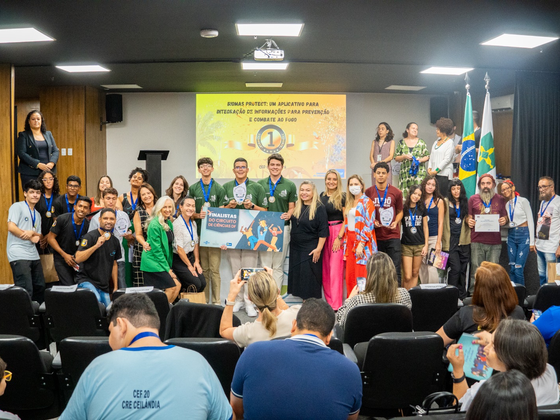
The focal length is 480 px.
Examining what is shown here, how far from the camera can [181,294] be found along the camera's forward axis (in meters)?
5.14

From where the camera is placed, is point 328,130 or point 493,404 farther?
point 328,130

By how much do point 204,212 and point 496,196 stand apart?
366 cm

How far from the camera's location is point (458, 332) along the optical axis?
2795 millimetres

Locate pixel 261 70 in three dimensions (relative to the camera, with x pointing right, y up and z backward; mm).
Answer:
(-295, 2281, -7917)

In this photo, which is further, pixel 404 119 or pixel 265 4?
pixel 404 119

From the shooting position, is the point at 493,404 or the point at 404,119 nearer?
the point at 493,404

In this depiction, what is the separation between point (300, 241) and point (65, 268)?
255cm

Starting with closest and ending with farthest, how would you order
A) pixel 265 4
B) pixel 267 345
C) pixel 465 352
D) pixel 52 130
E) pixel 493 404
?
pixel 493 404
pixel 267 345
pixel 465 352
pixel 265 4
pixel 52 130

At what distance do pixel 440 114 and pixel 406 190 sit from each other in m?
3.04

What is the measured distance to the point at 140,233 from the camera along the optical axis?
5.23m

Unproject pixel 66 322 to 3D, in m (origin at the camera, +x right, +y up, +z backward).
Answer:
(-1.62, -0.86, -3.74)

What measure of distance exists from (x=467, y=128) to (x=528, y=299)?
11.8ft

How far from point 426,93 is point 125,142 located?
675 centimetres

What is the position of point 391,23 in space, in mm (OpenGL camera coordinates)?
(1177, 1975, -5095)

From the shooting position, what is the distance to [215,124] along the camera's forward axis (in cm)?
1034

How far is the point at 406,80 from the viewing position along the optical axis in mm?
9094

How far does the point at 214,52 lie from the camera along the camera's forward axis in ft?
21.9

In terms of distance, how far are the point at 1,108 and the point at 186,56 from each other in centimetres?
257

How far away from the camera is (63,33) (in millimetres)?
5542

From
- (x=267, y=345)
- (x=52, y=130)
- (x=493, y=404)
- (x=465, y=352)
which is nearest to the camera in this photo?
(x=493, y=404)

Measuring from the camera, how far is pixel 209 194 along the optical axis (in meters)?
6.13

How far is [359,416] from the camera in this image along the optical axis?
329 centimetres
